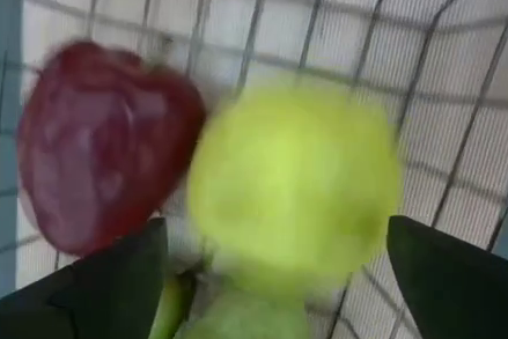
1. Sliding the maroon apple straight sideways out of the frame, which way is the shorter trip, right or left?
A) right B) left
B) left
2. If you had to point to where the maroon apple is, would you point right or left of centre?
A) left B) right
A) left
